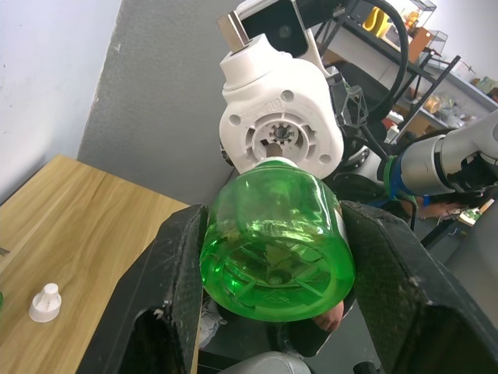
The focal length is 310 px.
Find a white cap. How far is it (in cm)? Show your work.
Position in the image: (45, 301)
Opposite edges: (39, 321), (54, 284)
Size in the image = √((54 − 39)² + (321 − 284)²) = 40 px
True size ≈ 4.2 cm
Distance from the camera = focal length × true size / size in the image = 310 × 4.2 / 40 = 32.5 cm
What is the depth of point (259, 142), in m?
0.139
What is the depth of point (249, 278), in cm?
9.1
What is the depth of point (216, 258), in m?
0.085
